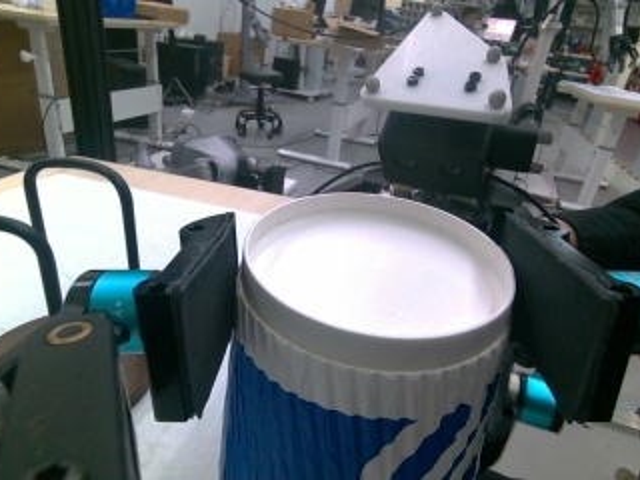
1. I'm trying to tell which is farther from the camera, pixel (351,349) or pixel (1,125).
pixel (1,125)
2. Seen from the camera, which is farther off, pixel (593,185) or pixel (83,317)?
pixel (593,185)
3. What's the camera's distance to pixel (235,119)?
3.617 m
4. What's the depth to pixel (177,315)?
0.072 m
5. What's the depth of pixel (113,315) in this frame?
0.081 m
